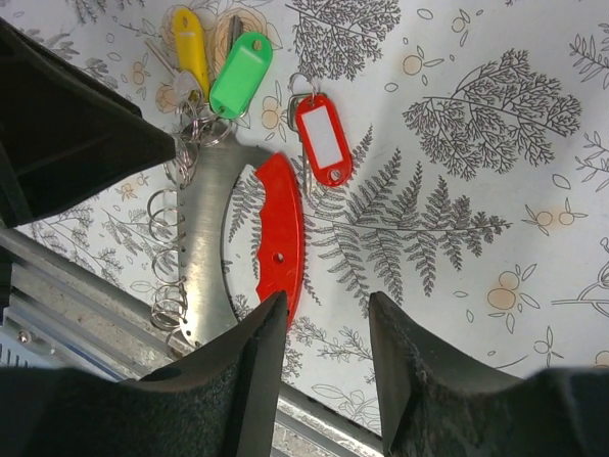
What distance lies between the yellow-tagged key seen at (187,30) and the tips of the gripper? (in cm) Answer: Distance is 17.3 cm.
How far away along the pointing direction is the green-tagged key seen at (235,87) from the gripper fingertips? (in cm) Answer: 12.8 cm or so.
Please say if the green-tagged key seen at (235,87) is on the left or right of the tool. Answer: I'm going with left.
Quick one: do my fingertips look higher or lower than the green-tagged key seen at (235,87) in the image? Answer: The fingertips are lower in the image.
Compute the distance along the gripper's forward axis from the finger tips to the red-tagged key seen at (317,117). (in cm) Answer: Around 10.6 cm to go.
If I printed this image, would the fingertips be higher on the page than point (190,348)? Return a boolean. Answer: True.
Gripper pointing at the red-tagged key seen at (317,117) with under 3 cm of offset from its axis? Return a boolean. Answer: True
